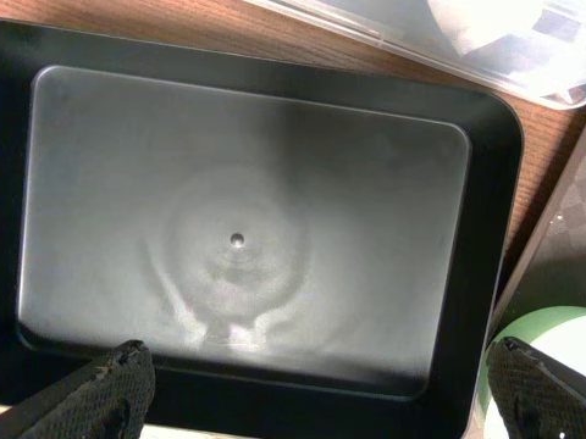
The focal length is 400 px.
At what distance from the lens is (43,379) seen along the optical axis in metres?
0.228

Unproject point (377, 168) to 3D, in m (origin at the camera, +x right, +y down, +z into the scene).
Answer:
(0.049, -0.029, 0.223)

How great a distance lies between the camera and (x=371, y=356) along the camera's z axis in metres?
0.234

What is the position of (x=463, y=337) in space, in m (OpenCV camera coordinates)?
(0.092, 0.064, 0.208)

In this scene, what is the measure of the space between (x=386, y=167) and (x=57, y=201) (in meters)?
0.190

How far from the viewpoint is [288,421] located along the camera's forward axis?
8.47 inches

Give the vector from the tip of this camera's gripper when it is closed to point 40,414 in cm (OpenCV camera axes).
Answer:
(-4.6, -0.2, -2.9)

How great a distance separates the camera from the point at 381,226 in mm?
226

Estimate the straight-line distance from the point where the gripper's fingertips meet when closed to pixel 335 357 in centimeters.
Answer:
15.0

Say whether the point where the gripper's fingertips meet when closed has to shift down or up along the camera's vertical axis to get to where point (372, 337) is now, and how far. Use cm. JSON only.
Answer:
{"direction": "down", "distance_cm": 3.6}

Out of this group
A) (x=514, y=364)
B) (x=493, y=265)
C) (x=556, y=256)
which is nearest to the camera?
(x=514, y=364)

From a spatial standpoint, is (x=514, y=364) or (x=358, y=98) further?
(x=358, y=98)

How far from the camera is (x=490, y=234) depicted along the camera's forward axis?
0.645 feet

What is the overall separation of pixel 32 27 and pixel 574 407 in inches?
9.48

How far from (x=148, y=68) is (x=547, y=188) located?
23.3cm

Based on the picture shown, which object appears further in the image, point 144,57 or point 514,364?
point 144,57

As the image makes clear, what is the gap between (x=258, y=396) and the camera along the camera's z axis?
0.229 m

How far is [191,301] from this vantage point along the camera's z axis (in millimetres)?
237

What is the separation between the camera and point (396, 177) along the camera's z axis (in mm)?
223

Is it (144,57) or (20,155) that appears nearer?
(144,57)

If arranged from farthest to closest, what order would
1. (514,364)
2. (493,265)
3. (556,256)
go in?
(556,256) → (493,265) → (514,364)

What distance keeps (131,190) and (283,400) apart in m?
0.149

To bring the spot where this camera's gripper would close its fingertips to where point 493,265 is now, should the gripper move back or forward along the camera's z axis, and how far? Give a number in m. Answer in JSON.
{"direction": "forward", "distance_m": 0.097}

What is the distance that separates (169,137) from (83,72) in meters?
0.059

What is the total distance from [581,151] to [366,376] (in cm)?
17.5

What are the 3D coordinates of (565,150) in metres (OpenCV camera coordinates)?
(0.157, -0.040, 0.216)

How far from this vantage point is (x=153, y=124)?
0.749 feet
